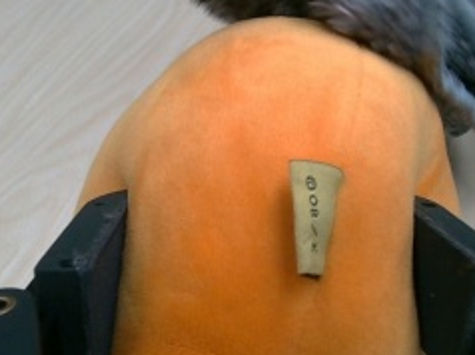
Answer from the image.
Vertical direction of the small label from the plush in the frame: up
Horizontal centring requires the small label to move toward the left.
